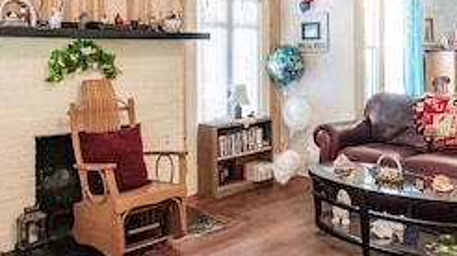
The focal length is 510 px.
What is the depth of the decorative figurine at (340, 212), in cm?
392.0
